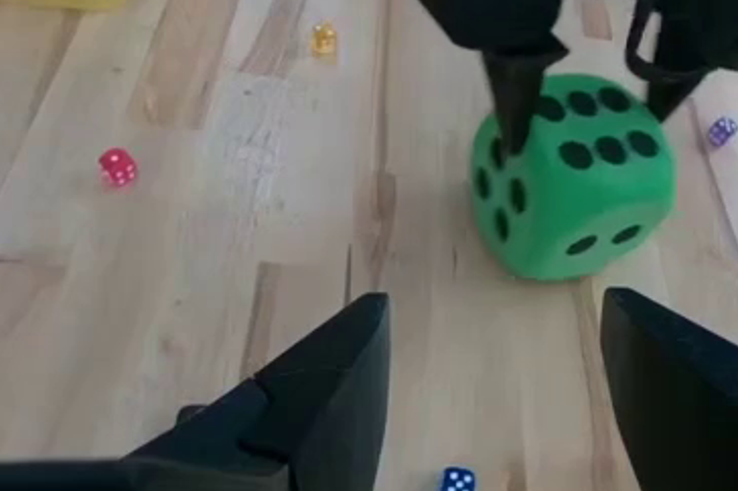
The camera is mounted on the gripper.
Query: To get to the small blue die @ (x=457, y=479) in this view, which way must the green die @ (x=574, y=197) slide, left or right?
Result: left
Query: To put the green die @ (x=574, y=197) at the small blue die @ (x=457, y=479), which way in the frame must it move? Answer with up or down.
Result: down
